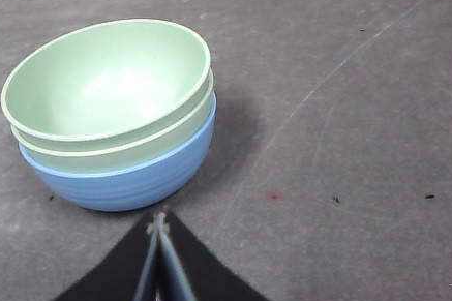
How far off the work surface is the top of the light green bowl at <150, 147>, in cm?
Its top is 6.8 centimetres up.
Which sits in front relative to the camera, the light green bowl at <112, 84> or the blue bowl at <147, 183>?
That's the blue bowl.
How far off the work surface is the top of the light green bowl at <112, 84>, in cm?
Its top is 8.9 centimetres up.
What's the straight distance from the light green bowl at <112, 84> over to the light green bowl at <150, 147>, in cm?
Roughly 11.9 centimetres.
